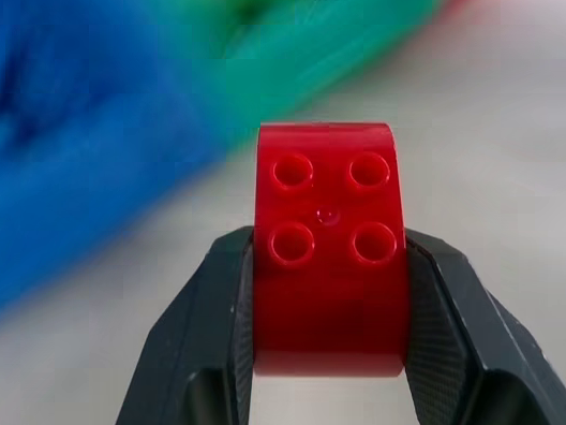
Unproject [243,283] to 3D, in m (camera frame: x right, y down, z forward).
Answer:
(-0.007, 0.012, 0.073)

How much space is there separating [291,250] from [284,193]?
13 millimetres

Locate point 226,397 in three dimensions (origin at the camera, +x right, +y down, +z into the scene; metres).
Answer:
(-0.008, 0.027, 0.062)

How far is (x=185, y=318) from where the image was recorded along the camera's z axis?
0.066 metres

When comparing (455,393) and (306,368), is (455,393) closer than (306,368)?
Yes

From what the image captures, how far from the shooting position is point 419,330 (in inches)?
2.92

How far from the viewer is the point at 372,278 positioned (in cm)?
8.0

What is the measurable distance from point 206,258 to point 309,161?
3.1 centimetres

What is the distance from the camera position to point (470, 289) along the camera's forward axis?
2.62 inches

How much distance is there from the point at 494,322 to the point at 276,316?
3.8 cm

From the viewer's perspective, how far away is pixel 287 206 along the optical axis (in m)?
0.088

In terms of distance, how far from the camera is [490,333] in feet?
0.199

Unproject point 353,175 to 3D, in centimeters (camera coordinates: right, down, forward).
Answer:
(1.5, -0.8, 8.9)

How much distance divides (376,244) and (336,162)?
2.0cm

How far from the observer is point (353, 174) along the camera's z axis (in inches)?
3.52

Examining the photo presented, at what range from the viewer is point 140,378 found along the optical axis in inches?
2.35

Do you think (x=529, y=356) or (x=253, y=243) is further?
(x=253, y=243)

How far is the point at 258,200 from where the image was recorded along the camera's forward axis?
0.089 meters

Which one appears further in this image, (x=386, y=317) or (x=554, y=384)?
(x=386, y=317)

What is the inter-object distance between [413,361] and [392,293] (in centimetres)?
1.3
